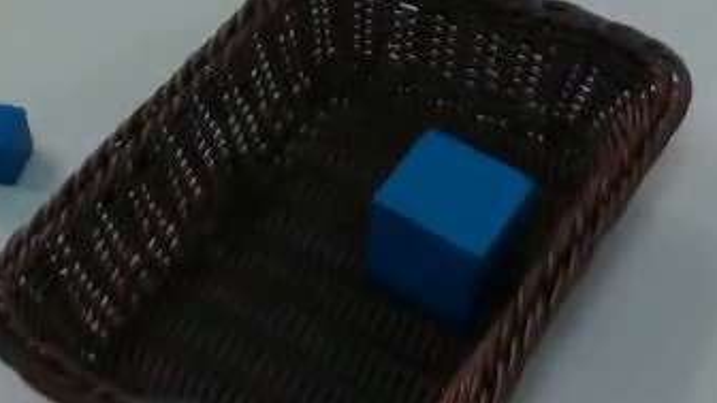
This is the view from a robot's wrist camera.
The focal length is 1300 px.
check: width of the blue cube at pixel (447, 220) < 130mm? Yes
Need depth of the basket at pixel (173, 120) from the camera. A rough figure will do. 553mm
